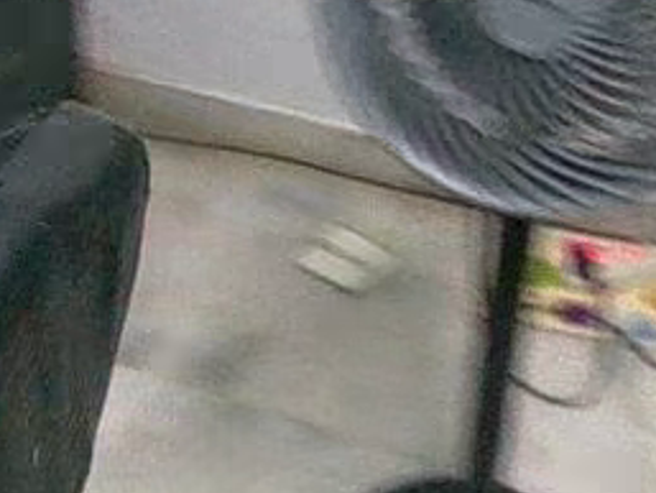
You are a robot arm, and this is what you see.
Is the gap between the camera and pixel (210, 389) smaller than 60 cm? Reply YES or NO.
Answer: NO
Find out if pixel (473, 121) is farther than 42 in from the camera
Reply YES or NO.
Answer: NO
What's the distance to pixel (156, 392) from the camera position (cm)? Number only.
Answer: 116.8
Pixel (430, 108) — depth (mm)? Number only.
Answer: 564
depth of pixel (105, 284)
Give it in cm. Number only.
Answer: 9.0
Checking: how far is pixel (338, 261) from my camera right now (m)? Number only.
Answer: 1.335
